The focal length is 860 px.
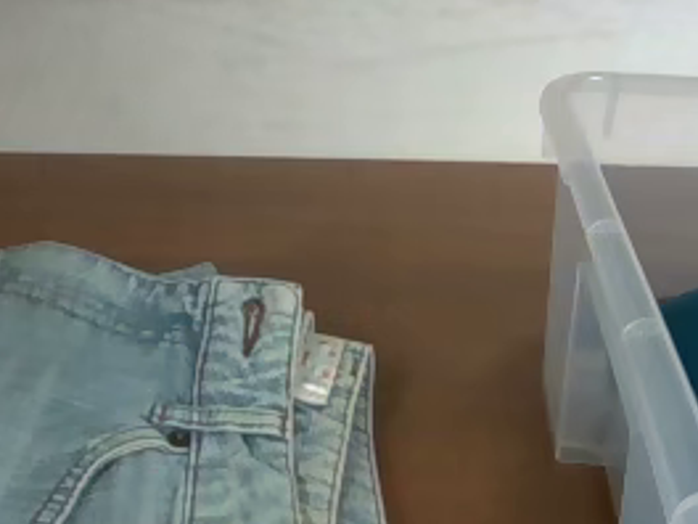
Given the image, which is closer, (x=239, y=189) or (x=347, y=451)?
(x=347, y=451)

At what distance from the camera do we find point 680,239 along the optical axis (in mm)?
387

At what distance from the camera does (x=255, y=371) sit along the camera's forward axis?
1.119ft

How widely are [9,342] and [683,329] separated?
0.263 metres

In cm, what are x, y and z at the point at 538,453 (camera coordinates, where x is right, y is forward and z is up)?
(7.9, 36.6, -8.1)

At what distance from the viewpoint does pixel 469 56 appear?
600 millimetres

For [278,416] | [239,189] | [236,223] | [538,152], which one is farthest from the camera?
[538,152]

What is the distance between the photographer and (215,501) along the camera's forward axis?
0.285 m

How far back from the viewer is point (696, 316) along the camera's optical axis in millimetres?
332

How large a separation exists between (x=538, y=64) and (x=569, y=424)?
318 millimetres

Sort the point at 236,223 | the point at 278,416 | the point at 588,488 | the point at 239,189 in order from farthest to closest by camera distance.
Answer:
the point at 239,189
the point at 236,223
the point at 588,488
the point at 278,416

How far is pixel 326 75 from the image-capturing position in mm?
607

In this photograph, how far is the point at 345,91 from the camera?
0.613 m

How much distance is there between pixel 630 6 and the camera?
583mm

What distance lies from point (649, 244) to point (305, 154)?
30.5 centimetres

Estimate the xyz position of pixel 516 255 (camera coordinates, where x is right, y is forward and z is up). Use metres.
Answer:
(0.098, 0.517, 0.004)

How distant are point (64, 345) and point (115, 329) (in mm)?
22

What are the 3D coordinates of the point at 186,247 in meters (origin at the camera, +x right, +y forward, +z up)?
(-0.099, 0.514, 0.009)

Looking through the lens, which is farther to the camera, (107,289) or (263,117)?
(263,117)

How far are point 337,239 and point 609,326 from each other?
0.320 meters

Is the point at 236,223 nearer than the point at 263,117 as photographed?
Yes

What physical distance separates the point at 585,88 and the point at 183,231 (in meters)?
0.269

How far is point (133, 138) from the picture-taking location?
2.068 feet
